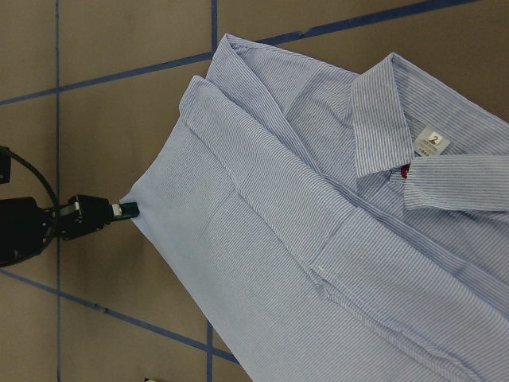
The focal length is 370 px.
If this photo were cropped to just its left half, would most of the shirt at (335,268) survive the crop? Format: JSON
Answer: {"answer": "no"}
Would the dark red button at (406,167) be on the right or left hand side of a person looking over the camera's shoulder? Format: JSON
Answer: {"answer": "right"}
